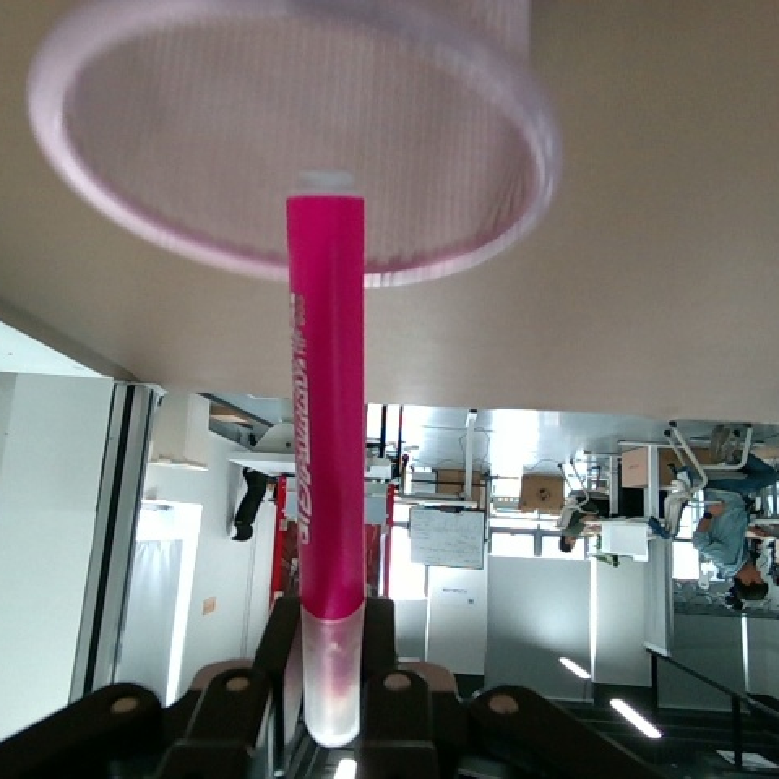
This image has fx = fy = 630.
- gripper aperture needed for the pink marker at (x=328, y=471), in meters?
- 0.013 m
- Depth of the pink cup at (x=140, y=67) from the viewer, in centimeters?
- 12.0 cm
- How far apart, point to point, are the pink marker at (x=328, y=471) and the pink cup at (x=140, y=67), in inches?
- 3.4 in
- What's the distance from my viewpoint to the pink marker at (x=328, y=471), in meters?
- 0.119 m
